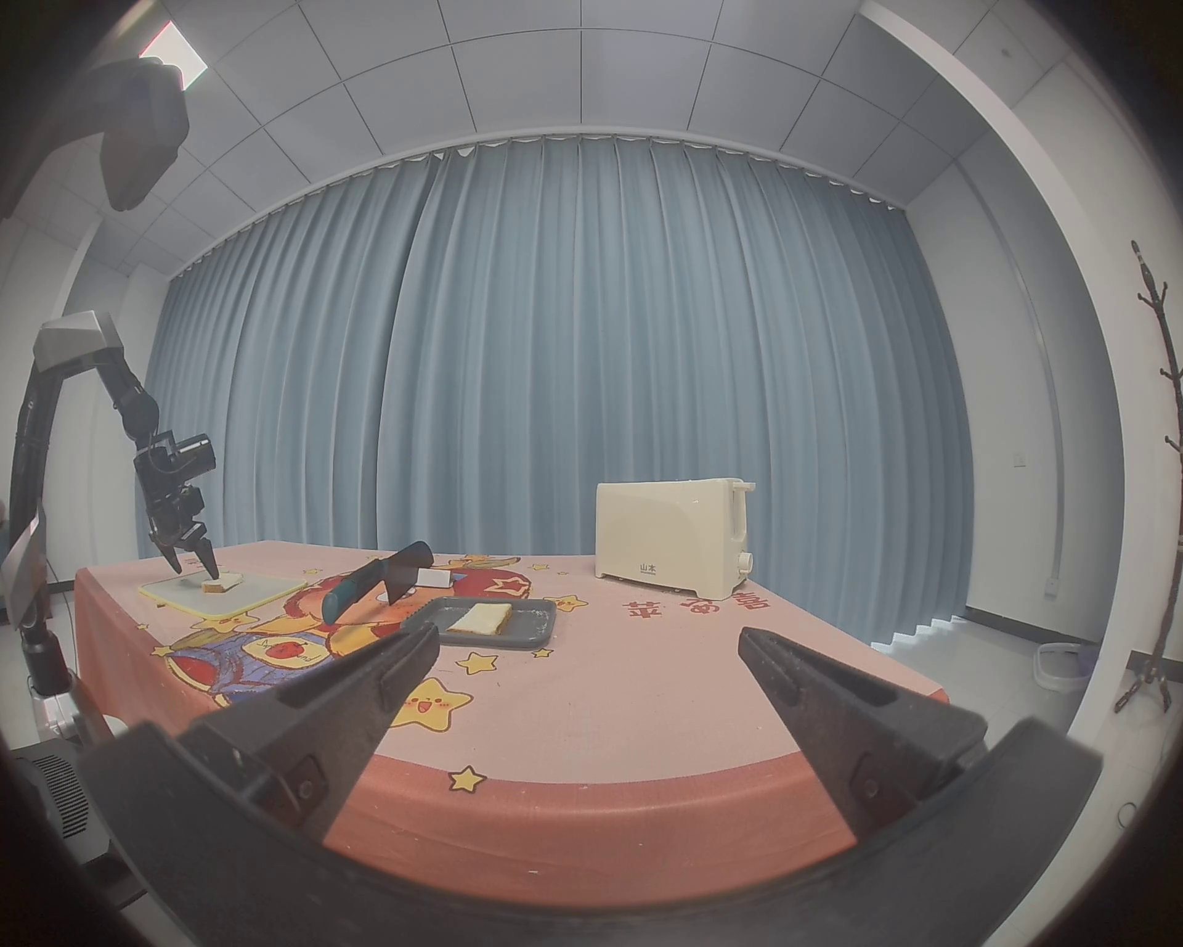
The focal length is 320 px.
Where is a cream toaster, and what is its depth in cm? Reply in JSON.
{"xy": [670, 536], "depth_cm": 43.4}
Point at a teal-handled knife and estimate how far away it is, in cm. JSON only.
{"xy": [369, 578], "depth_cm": 31.0}
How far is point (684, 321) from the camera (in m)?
1.250
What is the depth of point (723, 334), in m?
1.238
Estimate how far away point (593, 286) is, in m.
1.246
